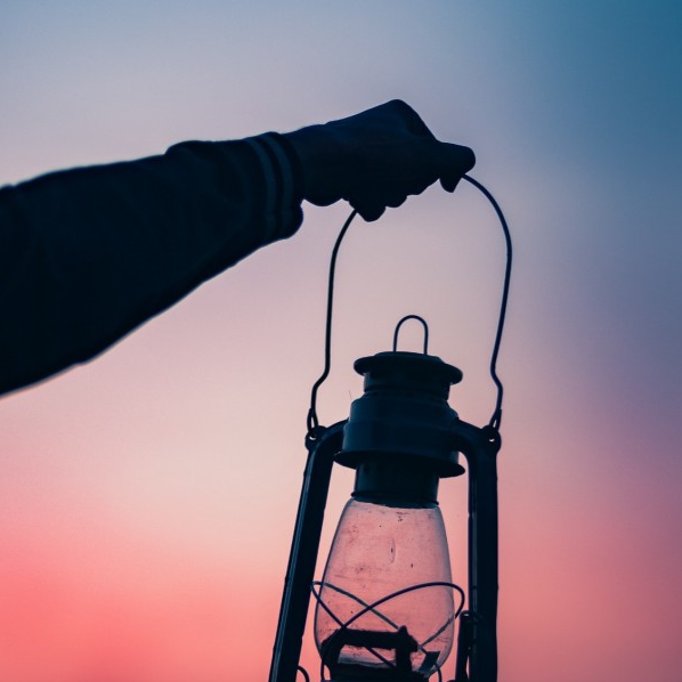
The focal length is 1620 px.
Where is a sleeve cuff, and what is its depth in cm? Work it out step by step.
Position in the image: (278, 185)
Endpoints: (272, 132), (285, 236)
Apparent span = √((285 - 272)² + (236 - 132)²) = 105 px
Actual span ≈ 7.3 cm
Distance from the camera = focal length · actual span / apparent span = 1620 · 7.3 / 105 = 112.6 cm
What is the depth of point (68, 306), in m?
0.973
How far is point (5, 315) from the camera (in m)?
0.949
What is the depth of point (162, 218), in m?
1.023
